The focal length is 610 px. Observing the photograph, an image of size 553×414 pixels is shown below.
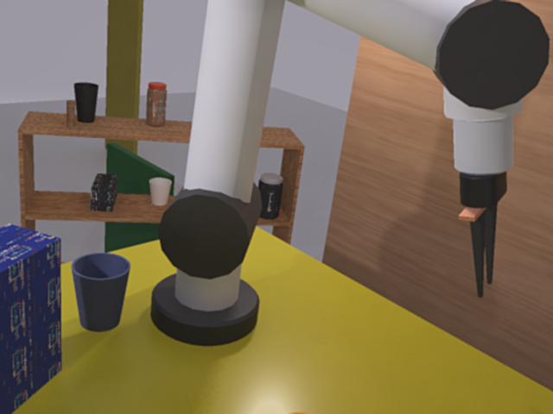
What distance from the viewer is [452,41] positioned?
2.037 ft

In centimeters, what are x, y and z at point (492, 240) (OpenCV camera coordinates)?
(26.8, 4.1, 76.3)

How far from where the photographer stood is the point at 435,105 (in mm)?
1125

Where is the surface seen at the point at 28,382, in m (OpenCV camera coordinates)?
(-0.257, 0.182, 0.635)

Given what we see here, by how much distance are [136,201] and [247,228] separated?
143.4 cm

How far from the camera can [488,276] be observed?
78.2cm

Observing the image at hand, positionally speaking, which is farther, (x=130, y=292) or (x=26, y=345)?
(x=130, y=292)

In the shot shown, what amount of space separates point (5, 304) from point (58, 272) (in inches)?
3.02

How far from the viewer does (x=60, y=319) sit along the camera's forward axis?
665mm

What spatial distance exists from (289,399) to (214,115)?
1.089 ft

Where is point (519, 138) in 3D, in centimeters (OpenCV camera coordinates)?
(40.5, -11.4, 102.3)

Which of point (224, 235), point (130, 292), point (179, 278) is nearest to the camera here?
point (224, 235)

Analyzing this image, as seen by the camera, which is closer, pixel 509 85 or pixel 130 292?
pixel 509 85

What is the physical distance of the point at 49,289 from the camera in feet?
2.077

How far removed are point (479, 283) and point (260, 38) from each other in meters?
0.390

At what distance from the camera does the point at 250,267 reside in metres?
0.977

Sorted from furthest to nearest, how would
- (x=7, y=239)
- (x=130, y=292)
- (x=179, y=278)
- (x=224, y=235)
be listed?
(x=130, y=292)
(x=179, y=278)
(x=224, y=235)
(x=7, y=239)

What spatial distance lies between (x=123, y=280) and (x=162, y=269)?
0.607ft

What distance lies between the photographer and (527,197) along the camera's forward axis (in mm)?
1031

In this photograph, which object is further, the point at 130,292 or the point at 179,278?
the point at 130,292

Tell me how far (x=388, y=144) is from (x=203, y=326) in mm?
620

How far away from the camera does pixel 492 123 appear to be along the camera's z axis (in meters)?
0.671

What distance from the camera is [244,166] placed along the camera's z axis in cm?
71.9
